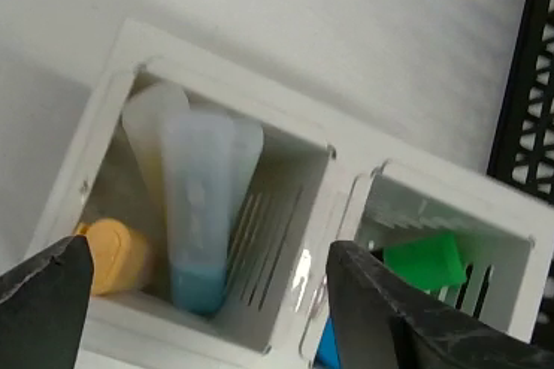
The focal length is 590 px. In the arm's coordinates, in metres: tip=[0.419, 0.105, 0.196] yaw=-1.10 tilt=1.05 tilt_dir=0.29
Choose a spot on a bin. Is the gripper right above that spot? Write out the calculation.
Bin: pixel (209, 344)
Where the gripper would land: (156, 257)
Error right in the image ≈ 0.014 m
Error up in the image ≈ -0.028 m
Image right, in the arm's axes = (cos(yaw), sin(yaw)) = (cos(-1.10), sin(-1.10)) = (0.454, -0.891)
Image up, in the arm's axes = (-sin(yaw), cos(yaw)) = (0.891, 0.454)
Move = error right × image right + error up × image up = 0.014 × (0.454, -0.891) + (-0.028) × (0.891, 0.454) = (-0.019, -0.025) m
New position = tip + move = (0.419, 0.105) + (-0.019, -0.025) = (0.400, 0.080) m
Length of the move = √((-0.019)² + (-0.025)²) = 0.031 m
Lined up (within 0.02 m)? 0.031 ≥ 0.02, so no
